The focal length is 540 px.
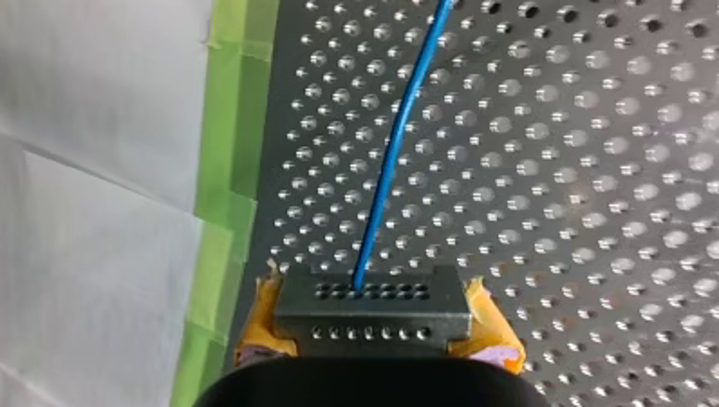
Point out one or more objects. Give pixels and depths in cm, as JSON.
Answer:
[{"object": "connector", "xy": [373, 304], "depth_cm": 12.0}, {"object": "perforated table", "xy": [591, 181], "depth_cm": 28.8}]

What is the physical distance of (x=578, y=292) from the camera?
298 millimetres

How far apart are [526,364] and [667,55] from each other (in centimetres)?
18.0

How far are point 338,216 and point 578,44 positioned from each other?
0.169m

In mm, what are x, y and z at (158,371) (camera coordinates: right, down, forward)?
(-163, 136, 437)

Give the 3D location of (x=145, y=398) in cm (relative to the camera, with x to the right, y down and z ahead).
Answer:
(-17.7, 16.2, 44.8)

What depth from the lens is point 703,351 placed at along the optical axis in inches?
10.87

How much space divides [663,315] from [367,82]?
0.209 m

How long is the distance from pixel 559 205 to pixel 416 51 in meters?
0.118

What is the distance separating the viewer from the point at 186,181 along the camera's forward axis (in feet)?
1.306

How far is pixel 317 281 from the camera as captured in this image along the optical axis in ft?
0.430

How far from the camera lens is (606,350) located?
29.5 cm

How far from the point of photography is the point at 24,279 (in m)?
0.509

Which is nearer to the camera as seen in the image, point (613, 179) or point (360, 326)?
point (360, 326)

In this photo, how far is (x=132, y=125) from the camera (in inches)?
16.33

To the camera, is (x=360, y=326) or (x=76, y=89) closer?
(x=360, y=326)

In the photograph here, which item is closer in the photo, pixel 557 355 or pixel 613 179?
pixel 613 179

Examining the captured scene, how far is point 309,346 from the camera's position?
0.120m
